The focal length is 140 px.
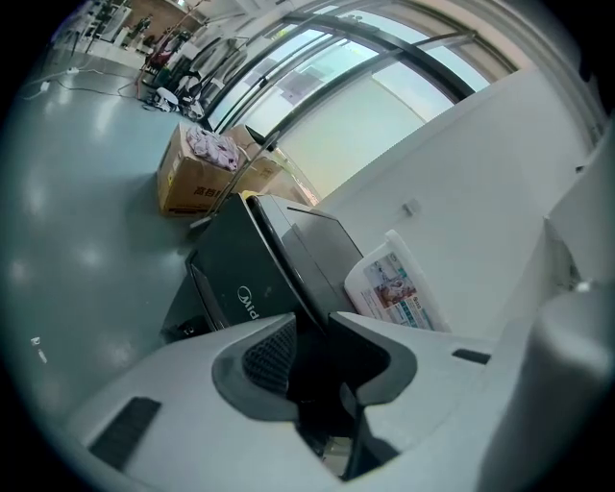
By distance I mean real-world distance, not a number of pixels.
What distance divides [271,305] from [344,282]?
0.103 m

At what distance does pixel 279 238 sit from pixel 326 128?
1474mm

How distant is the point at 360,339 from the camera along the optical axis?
0.073m

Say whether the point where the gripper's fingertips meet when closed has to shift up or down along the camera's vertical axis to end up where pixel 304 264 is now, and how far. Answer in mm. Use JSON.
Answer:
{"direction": "up", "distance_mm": 32}

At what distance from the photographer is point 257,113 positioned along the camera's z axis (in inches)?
52.33

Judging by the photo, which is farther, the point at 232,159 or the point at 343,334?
the point at 232,159

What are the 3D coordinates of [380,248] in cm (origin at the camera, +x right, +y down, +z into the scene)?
(8.5, 0.7, 16.4)

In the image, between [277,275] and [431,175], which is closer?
[277,275]

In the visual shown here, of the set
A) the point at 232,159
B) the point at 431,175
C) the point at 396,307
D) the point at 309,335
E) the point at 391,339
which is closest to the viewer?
the point at 391,339

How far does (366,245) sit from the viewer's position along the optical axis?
2.881 feet

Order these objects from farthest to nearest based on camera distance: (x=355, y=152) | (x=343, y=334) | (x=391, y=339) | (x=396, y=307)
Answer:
(x=355, y=152)
(x=396, y=307)
(x=343, y=334)
(x=391, y=339)

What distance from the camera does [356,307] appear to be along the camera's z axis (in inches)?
6.86

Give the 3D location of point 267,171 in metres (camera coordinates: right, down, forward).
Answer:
(-0.324, -0.553, 1.036)

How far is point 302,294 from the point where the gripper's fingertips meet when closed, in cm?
2.2

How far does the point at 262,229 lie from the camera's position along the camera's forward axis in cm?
13.8

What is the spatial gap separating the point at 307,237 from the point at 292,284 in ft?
0.240

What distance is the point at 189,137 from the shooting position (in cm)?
60.5

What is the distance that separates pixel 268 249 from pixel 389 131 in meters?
1.463

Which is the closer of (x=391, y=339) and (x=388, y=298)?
(x=391, y=339)

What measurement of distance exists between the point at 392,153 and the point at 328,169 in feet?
1.898

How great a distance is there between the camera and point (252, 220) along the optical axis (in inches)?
5.40

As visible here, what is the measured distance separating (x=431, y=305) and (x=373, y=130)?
1429 millimetres

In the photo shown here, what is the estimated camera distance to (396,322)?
146mm

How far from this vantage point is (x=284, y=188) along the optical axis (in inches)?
51.90

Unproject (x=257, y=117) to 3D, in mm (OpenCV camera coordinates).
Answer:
(-616, -1474, 1338)

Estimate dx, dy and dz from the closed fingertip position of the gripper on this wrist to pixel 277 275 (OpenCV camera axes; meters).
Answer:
(-0.037, -0.024, 0.017)

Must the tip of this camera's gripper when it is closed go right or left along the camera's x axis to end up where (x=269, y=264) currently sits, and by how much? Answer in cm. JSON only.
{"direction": "left", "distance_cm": 4.4}
